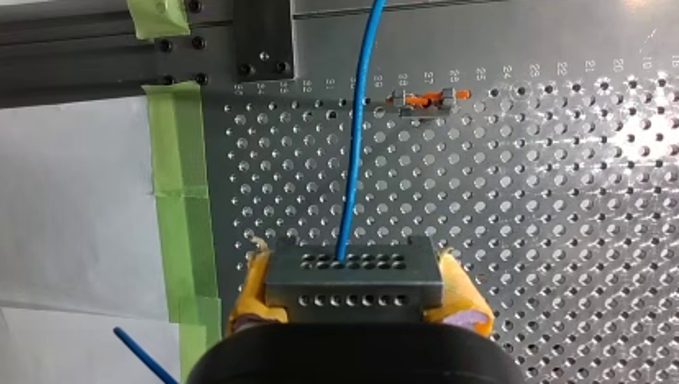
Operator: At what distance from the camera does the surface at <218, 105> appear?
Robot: Around 428 mm
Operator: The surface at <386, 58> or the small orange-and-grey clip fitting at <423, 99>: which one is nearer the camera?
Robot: The small orange-and-grey clip fitting at <423, 99>
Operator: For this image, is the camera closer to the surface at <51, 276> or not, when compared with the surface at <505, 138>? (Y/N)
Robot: N
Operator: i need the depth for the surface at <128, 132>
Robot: Around 447 mm
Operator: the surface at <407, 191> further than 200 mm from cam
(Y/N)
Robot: Y
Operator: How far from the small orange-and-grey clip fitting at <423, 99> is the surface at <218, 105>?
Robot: Around 236 mm
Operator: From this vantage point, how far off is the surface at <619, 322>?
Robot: Around 393 mm
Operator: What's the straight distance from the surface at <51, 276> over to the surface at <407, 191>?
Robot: Around 356 mm
